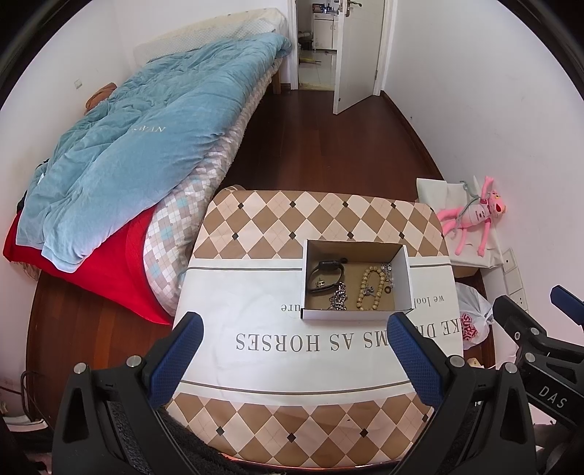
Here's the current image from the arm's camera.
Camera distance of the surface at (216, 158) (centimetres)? around 61.0 centimetres
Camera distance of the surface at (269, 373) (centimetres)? around 32.9 centimetres
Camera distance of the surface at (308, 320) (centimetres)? around 37.3 centimetres
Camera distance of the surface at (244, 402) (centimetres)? around 30.1 centimetres
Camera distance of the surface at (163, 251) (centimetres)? around 43.0 centimetres
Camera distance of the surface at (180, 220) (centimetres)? around 47.5 centimetres
